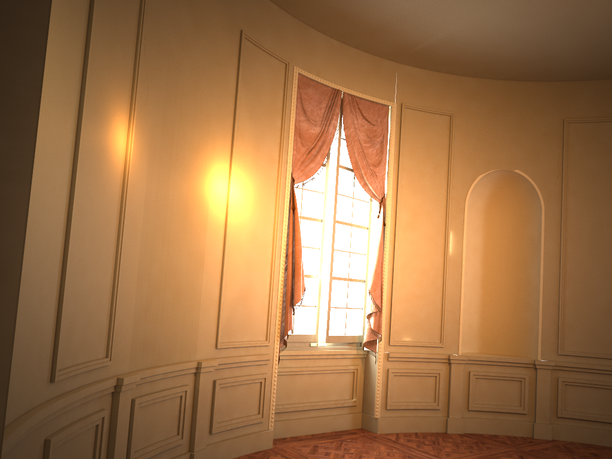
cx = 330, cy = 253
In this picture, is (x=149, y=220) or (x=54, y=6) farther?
(x=149, y=220)

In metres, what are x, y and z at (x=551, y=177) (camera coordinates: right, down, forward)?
(2.67, -0.92, 6.38)

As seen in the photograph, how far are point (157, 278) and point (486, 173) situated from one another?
4259mm

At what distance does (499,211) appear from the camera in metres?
6.84

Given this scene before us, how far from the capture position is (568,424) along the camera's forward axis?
20.0 feet

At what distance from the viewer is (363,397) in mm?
6117

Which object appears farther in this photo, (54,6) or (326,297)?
(326,297)

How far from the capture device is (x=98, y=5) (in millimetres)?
2808

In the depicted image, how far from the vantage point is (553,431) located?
609 centimetres

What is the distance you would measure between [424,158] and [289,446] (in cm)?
356

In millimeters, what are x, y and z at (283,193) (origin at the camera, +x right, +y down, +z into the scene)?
(-463, -598, 5231)

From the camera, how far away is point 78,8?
8.31 feet

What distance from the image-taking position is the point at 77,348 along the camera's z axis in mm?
2828

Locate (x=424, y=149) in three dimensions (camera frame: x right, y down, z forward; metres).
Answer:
(1.12, -1.24, 6.30)

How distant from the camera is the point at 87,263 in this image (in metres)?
2.89

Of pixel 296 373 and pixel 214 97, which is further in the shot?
pixel 296 373

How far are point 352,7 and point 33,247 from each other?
4.03 m

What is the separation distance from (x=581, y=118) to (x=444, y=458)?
4.27 meters

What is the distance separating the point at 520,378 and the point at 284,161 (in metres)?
3.71

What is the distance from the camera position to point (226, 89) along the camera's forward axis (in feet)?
15.0

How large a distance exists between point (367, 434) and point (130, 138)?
13.2 feet

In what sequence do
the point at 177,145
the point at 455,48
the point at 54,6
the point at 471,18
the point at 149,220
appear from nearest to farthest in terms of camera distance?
the point at 54,6
the point at 149,220
the point at 177,145
the point at 471,18
the point at 455,48

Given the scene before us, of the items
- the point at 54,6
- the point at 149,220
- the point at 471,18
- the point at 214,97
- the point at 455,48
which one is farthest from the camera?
the point at 455,48
